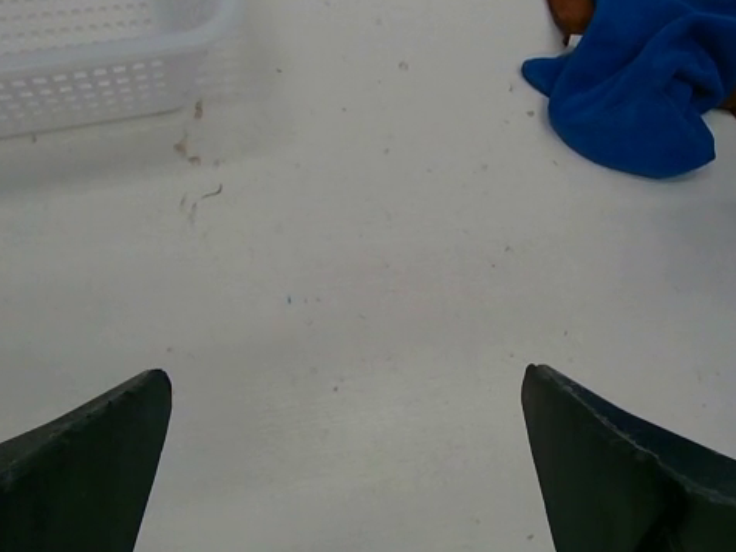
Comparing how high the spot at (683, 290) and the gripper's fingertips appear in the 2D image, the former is higher.
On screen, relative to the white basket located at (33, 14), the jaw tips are lower.
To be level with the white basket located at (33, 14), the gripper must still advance 13 in.
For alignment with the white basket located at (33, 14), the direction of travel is left.
